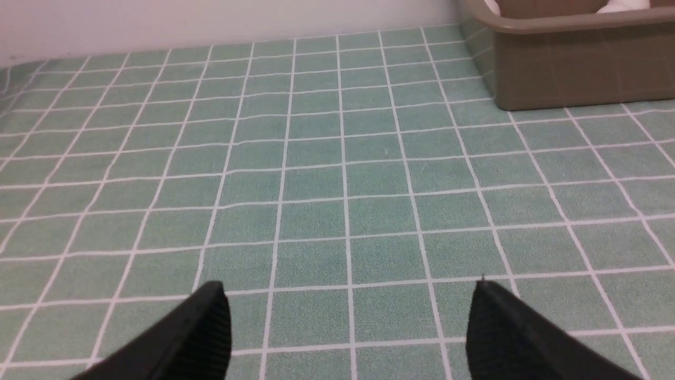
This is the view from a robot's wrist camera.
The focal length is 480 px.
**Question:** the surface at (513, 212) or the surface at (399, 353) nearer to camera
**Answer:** The surface at (399, 353)

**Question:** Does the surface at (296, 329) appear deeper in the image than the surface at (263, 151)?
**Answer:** No

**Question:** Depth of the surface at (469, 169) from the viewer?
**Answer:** Roughly 36.5cm

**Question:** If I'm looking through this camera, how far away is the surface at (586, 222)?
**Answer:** Roughly 32.0cm

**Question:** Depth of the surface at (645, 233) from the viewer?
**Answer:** Roughly 31.0cm

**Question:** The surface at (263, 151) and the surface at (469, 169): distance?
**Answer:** Roughly 16.7cm

